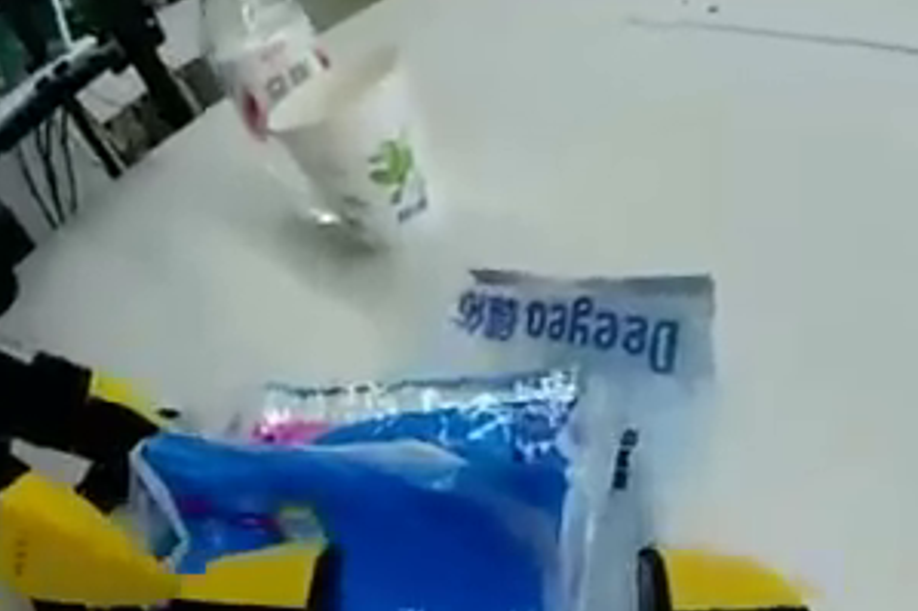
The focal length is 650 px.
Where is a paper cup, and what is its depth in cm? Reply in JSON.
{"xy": [345, 124], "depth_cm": 27.2}
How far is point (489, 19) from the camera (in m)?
0.56
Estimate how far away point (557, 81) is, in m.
0.41
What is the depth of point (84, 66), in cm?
55.3
